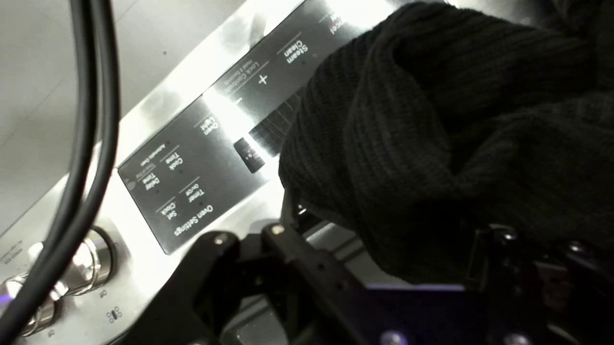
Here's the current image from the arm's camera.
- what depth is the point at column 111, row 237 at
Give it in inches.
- approximately 10.9 inches
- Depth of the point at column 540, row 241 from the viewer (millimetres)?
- approximately 121 millimetres
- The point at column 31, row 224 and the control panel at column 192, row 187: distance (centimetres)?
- approximately 16.2 centimetres
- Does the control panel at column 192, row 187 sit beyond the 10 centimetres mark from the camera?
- yes
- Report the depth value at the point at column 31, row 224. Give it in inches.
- approximately 11.8 inches
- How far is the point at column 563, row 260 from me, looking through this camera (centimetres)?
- approximately 11.3 centimetres
